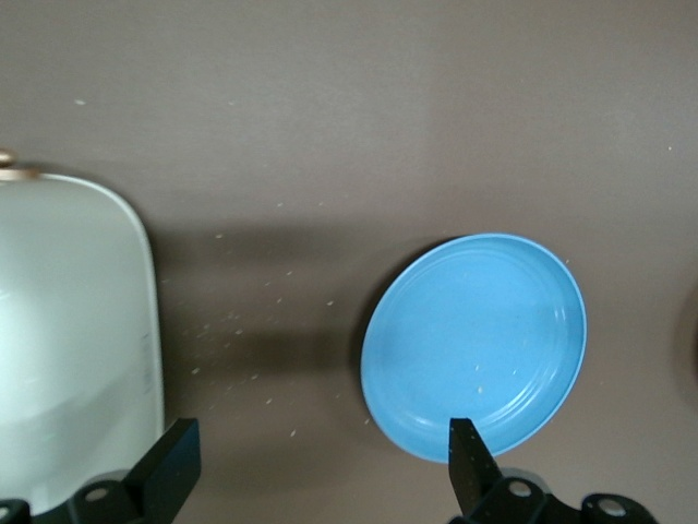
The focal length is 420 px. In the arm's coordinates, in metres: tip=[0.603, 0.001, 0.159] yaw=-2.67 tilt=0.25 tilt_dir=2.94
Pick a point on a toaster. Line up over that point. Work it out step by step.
Toaster: at (65, 326)
Spot straight below the gripper: (295, 295)
Offset right in the image ≈ -0.099 m
Offset up in the image ≈ 0.038 m (as if seen from straight overhead; perspective puts the point's pixel below the landing spot)
Image right, in the arm's axes = (cos(yaw), sin(yaw)) = (cos(-2.67), sin(-2.67)) = (-0.891, -0.454)
Image up, in the arm's axes = (-sin(yaw), cos(yaw)) = (0.454, -0.891)
Move = offset right × image right + offset up × image up = -0.099 × (-0.891, -0.454) + 0.038 × (0.454, -0.891) = (0.105, 0.011) m
New position = tip + move = (0.603, 0.001) + (0.105, 0.011) = (0.708, 0.012) m
Length of the move = √(0.105² + 0.011²) = 0.106 m
Lined up before the move (within 0.02 m)? 0.106 ≥ 0.02, so no
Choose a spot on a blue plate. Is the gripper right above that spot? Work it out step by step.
Blue plate: at (474, 340)
Spot straight below the gripper: (295, 295)
Offset right in the image ≈ 0.151 m
Offset up in the image ≈ -0.051 m
Image right, in the arm's axes = (cos(yaw), sin(yaw)) = (cos(-2.67), sin(-2.67)) = (-0.891, -0.454)
Image up, in the arm's axes = (-sin(yaw), cos(yaw)) = (0.454, -0.891)
Move = offset right × image right + offset up × image up = 0.151 × (-0.891, -0.454) + (-0.051) × (0.454, -0.891) = (-0.158, -0.023) m
New position = tip + move = (0.603, 0.001) + (-0.158, -0.023) = (0.445, -0.022) m
Length of the move = √((-0.158)² + (-0.023)²) = 0.160 m
Lined up (within 0.02 m)? 0.160 ≥ 0.02, so no
